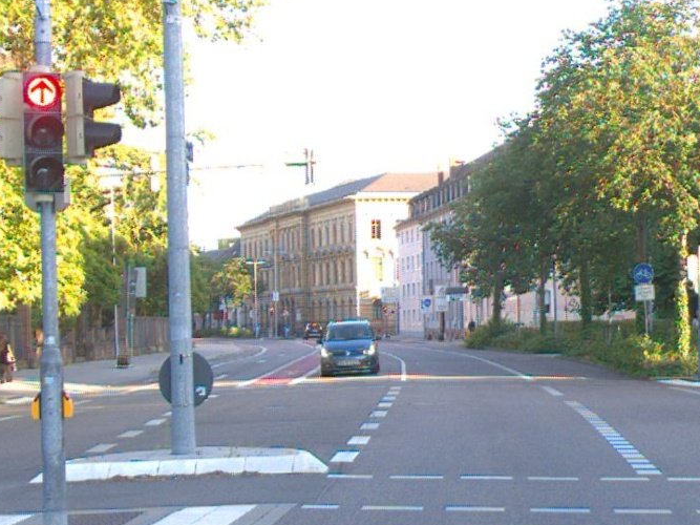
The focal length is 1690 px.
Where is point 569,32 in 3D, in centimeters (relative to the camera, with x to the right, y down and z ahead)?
(685, -684, 5274)

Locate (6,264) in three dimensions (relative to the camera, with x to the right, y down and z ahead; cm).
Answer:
(-820, 5, 4180)

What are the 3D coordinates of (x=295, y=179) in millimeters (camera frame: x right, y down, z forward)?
(-1376, -2037, 44128)

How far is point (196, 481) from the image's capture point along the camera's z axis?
1721 cm

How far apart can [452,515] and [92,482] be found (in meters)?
5.31

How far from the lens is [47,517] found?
46.8 feet

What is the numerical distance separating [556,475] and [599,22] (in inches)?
1523

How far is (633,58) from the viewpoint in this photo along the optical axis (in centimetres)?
4290

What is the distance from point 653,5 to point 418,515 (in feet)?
133

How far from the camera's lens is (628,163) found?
4306 centimetres

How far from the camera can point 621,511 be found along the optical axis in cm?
1380

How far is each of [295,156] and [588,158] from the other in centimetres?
873

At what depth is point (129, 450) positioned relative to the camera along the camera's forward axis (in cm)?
2187

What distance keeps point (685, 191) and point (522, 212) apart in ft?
82.1

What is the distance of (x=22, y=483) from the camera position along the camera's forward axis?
59.2 feet

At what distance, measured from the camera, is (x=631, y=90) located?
4377 centimetres

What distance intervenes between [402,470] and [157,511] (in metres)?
4.28

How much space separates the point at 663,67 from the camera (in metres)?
43.2
